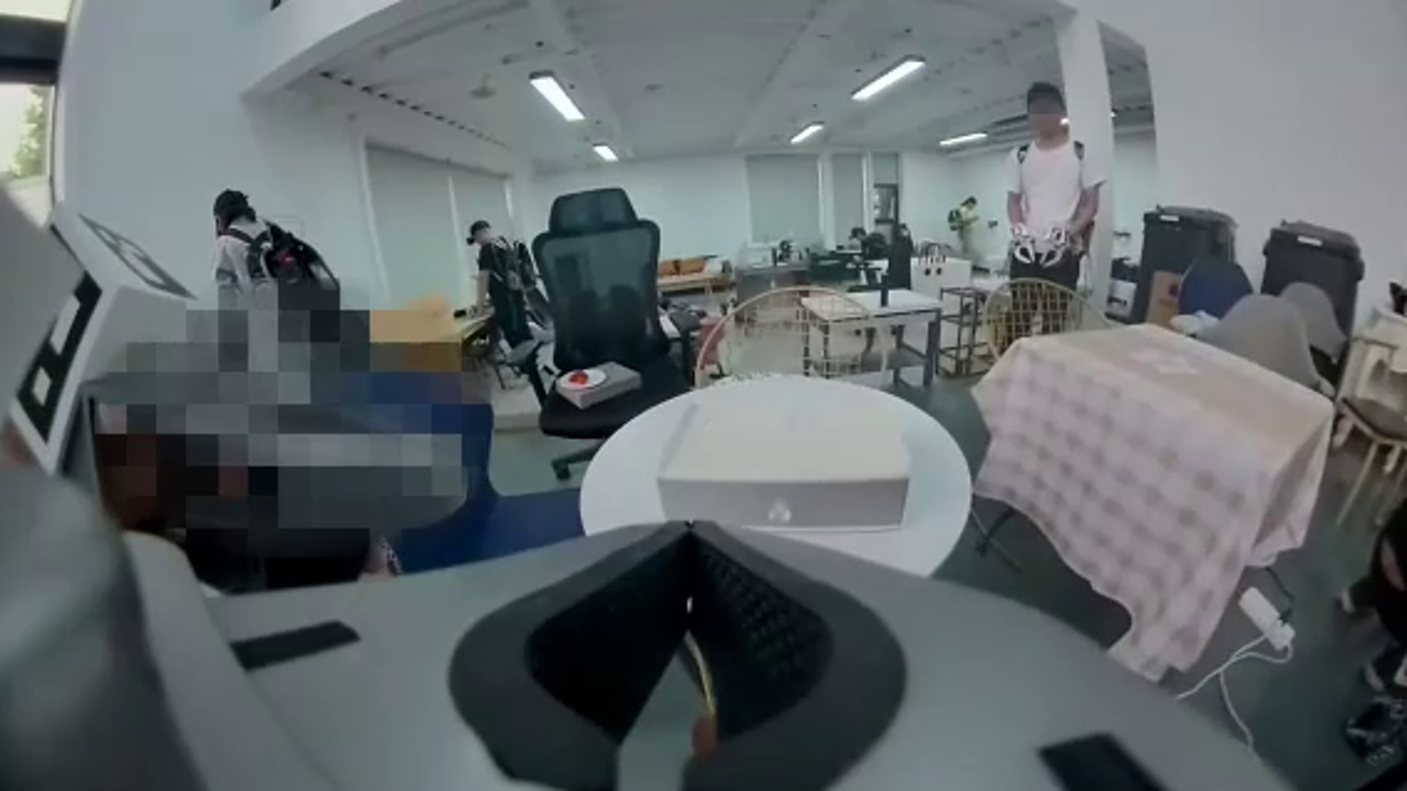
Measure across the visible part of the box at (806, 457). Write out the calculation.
Physical size ≈ 24.0 cm
Edges: (661, 455), (909, 460)
Size in pixels = √((909 - 661)² + (460 - 455)²) = 248 px
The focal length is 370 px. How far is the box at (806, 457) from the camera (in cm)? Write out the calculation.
Depth = focal length × physical size / size in pixels = 370 × 24.0 / 248 = 35.8 cm
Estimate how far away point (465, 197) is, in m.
4.430
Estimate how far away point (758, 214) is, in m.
5.806
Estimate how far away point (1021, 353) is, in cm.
71.5
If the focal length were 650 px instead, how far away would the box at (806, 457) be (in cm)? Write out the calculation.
Depth = focal length × physical size / size in pixels = 650 × 24.0 / 248 = 62.9 cm
